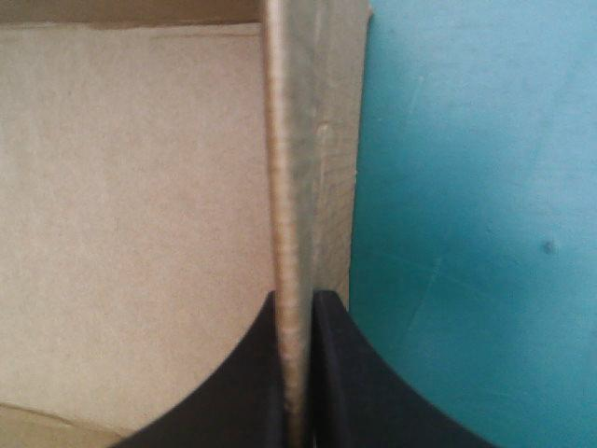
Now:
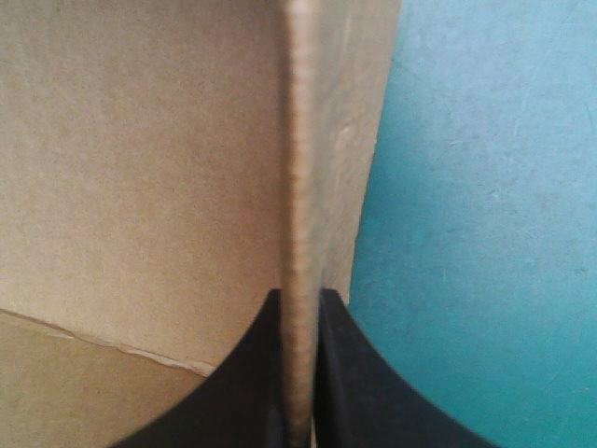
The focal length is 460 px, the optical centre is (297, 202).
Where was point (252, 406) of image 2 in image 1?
on the gripper
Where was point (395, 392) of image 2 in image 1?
on the gripper
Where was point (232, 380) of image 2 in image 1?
on the gripper
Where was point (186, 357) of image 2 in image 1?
out of view
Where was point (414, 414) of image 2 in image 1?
on the gripper
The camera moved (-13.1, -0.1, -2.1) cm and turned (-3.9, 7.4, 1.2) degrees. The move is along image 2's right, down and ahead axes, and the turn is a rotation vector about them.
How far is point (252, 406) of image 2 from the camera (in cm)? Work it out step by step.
Match in image 1: it moves with the camera, so can't triangulate
Depth by eye ≈ 6.9 cm
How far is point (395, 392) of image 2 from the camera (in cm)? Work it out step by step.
Match in image 1: it moves with the camera, so can't triangulate
Depth by eye ≈ 7.5 cm
